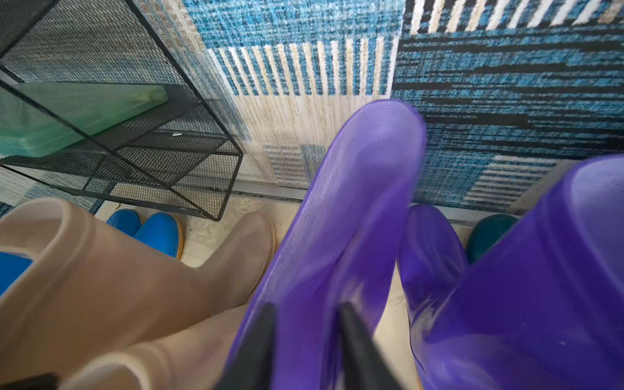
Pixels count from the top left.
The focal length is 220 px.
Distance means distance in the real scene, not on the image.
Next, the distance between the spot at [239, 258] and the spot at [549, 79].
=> 40.7 centimetres.
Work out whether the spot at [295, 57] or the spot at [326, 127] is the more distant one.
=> The spot at [326, 127].
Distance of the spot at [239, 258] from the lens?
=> 33.7 centimetres.
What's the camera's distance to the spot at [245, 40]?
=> 24.3 centimetres.
